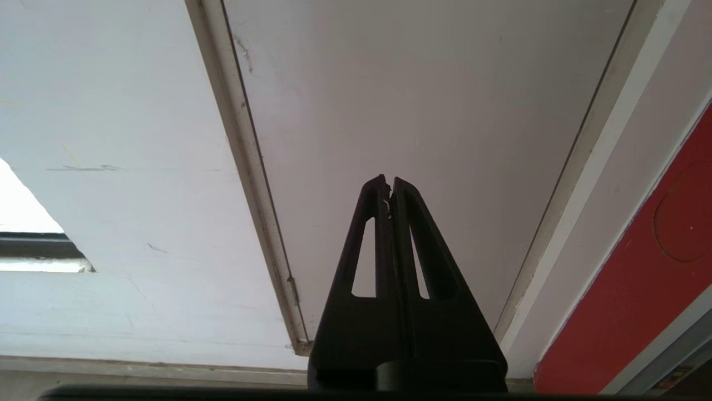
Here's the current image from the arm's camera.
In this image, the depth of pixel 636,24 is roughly 46 centimeters.
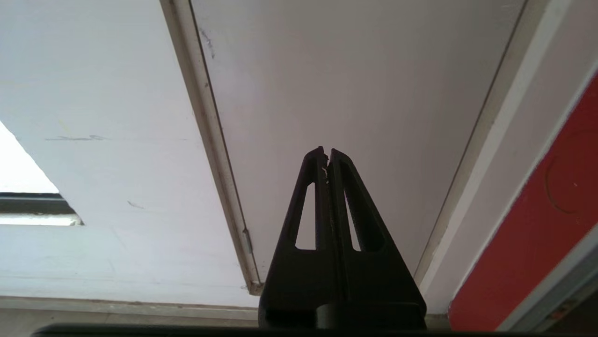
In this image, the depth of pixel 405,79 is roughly 54 centimeters.
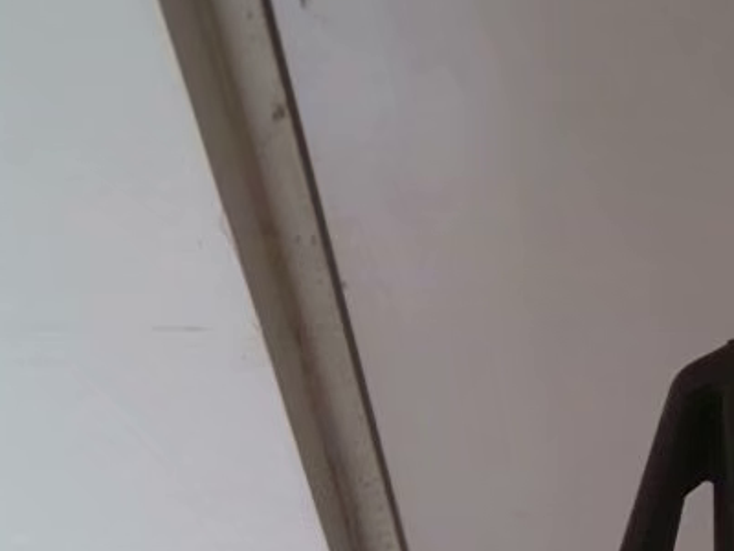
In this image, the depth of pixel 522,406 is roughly 67 centimeters.
